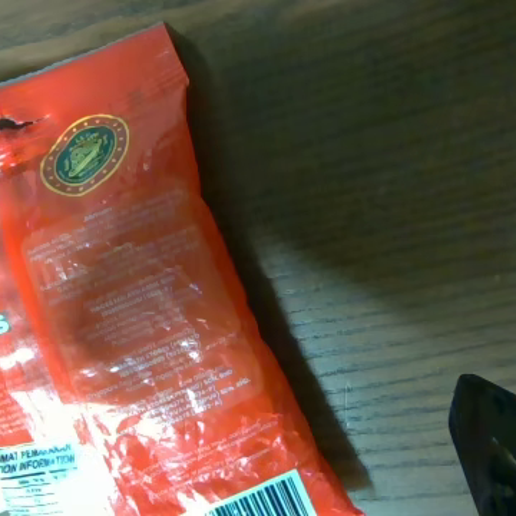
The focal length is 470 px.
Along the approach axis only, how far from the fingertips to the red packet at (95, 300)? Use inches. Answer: Around 1.5 in forward.
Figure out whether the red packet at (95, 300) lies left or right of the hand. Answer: Left, judging by the image.
